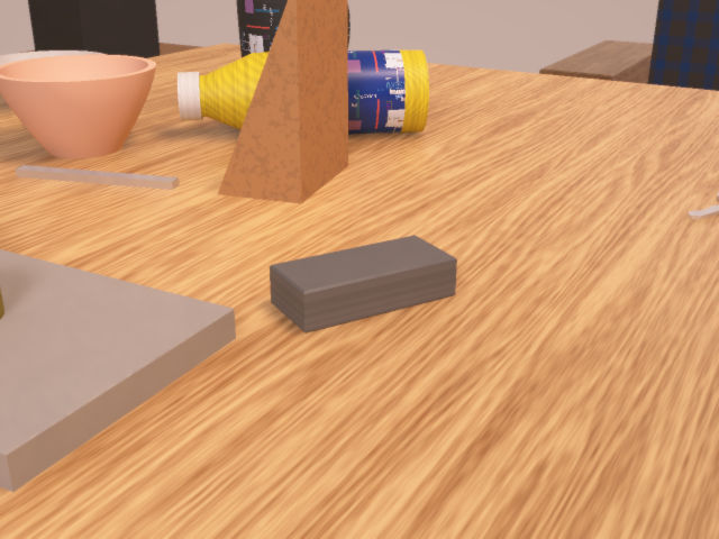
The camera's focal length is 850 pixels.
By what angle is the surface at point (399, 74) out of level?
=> 55°.
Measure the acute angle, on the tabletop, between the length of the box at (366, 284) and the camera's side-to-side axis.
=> 30°.
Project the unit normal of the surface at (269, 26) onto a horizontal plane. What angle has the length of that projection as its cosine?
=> 2°.
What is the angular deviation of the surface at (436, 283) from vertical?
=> 0°.
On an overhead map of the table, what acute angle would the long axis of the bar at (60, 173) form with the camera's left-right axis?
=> 14°.
